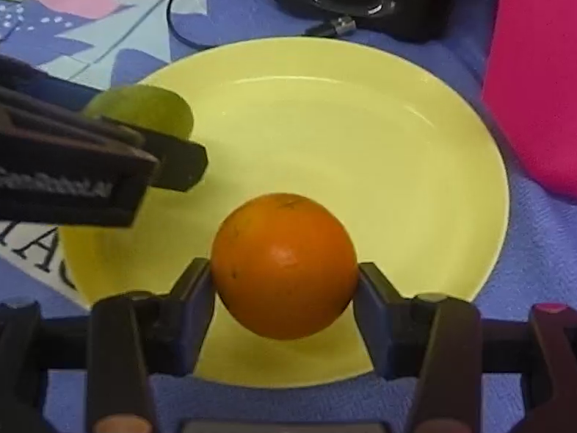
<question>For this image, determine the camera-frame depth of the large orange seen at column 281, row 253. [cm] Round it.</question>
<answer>approx. 13 cm</answer>
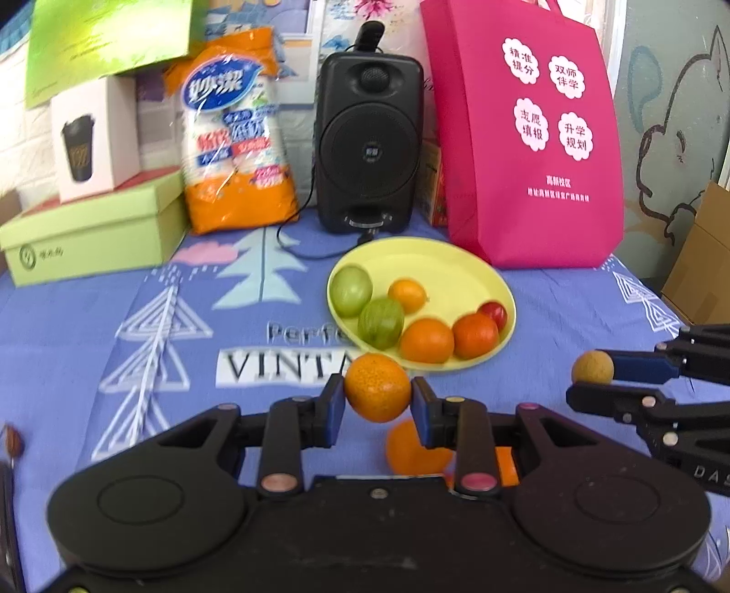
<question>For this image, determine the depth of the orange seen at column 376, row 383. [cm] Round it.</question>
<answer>approx. 14 cm</answer>
